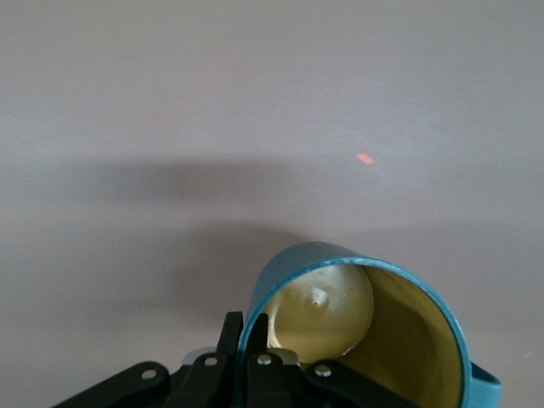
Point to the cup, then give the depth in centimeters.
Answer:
(362, 344), 19.9 cm
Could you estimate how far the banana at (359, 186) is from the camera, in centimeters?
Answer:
Not in frame
